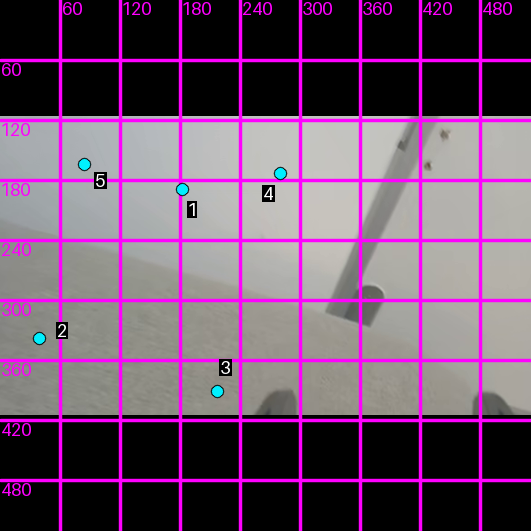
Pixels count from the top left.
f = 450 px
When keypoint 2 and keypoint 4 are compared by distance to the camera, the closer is keypoint 2.
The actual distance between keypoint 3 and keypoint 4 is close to 27 centimetres.
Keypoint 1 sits 53 centimetres from the camera.
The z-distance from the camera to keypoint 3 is 31 centimetres.
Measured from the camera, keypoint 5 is 52 centimetres away.
